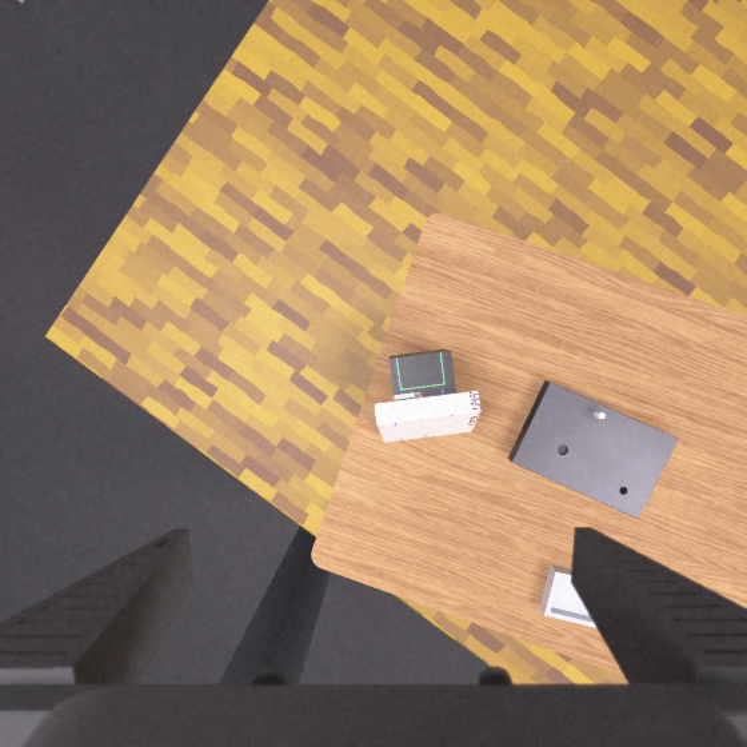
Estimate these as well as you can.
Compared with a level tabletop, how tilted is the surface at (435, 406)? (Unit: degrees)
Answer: 23
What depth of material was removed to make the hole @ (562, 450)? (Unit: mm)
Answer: 6
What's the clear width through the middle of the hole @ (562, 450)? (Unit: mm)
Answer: 10
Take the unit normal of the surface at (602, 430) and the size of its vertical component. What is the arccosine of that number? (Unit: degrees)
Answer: 0
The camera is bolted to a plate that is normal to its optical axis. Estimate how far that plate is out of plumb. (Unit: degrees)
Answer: 85
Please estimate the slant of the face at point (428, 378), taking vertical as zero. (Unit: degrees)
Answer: 90
